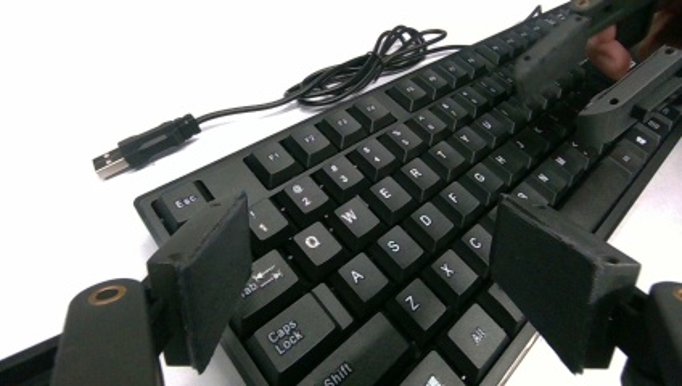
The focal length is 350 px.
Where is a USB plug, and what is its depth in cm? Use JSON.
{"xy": [140, 145], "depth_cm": 15.2}
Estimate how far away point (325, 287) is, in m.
0.12
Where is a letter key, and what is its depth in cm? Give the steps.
Position in the image: (378, 282)
Edges: (343, 266), (377, 302)
Size in the image = √((377 − 343)² + (302 − 266)²) = 50 px
True size ≈ 1.7 cm
Depth = focal length × true size ÷ size in the image = 350 × 1.7 ÷ 50 = 11.9 cm
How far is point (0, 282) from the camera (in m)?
0.12
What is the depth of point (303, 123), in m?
0.16
